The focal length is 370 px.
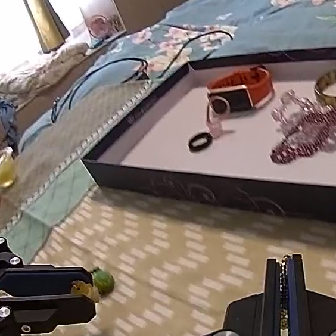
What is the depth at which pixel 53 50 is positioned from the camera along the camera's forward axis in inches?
96.97

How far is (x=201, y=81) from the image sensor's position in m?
0.43

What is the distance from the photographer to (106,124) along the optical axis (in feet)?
1.54

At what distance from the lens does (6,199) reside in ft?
1.45

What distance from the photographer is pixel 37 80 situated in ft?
7.14

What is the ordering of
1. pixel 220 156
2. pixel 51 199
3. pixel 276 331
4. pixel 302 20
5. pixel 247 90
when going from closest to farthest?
pixel 276 331, pixel 220 156, pixel 247 90, pixel 51 199, pixel 302 20

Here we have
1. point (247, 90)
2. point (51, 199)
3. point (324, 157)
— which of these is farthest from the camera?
point (51, 199)

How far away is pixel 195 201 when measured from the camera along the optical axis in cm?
26.6

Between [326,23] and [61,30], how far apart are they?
7.679 ft

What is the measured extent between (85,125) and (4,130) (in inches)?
70.43

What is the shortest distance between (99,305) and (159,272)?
4.8 cm

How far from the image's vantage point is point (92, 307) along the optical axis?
18.4cm

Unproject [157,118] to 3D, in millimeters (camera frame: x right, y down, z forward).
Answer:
(-13, -54, 404)

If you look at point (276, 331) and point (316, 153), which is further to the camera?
point (316, 153)

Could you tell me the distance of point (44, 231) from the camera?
13.20 inches

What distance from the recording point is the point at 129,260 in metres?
0.25

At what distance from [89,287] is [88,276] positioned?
0.036 feet

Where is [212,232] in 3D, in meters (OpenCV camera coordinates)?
(0.028, 0.042, 0.236)

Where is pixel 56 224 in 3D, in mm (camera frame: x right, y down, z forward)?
(-108, 51, 334)

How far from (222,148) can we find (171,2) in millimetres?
2761

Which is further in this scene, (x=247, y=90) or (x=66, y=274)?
(x=247, y=90)

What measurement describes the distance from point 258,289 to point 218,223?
6.4cm

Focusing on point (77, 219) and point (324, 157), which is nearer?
point (324, 157)
